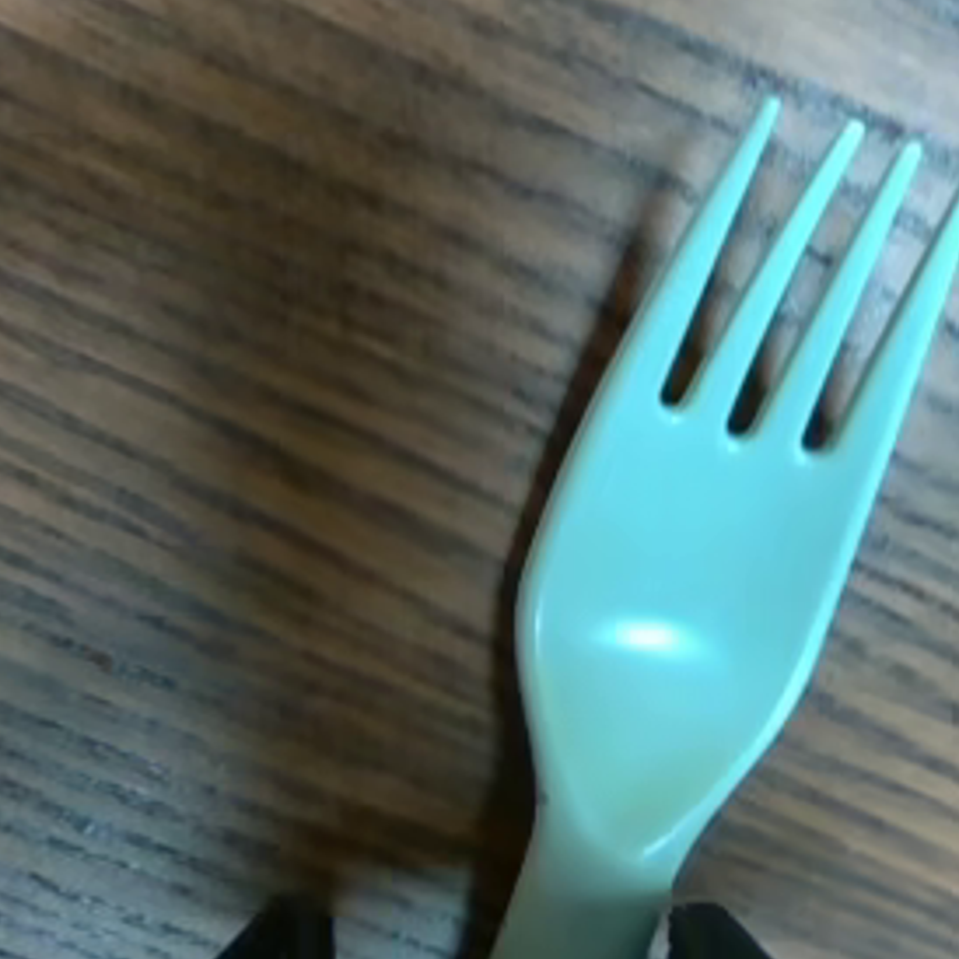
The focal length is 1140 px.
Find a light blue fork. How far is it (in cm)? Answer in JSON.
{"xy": [701, 519], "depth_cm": 9.4}
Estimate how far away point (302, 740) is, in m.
0.10
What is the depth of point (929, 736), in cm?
10.2
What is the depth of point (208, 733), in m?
0.10
